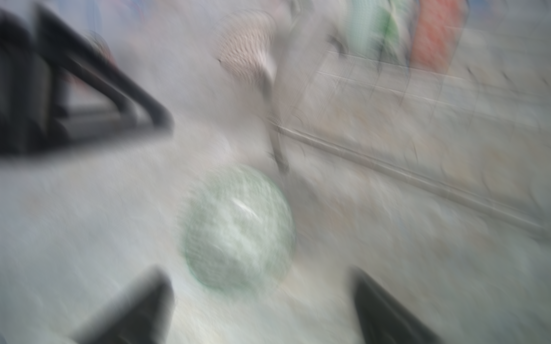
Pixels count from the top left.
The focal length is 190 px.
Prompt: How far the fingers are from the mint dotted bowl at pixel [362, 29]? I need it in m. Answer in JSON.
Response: {"result_m": 0.247}

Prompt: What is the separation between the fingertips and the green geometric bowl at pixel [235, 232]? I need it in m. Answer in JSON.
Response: {"result_m": 0.159}

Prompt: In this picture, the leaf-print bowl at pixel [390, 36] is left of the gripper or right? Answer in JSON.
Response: {"result": "right"}

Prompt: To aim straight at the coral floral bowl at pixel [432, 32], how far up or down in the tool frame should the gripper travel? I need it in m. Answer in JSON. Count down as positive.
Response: {"down_m": -0.116}

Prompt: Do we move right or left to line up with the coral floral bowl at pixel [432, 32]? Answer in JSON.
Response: {"result": "right"}

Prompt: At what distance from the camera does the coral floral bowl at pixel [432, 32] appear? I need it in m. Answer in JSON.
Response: {"result_m": 0.178}

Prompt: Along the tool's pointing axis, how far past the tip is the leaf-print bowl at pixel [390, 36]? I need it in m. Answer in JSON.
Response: {"result_m": 0.168}

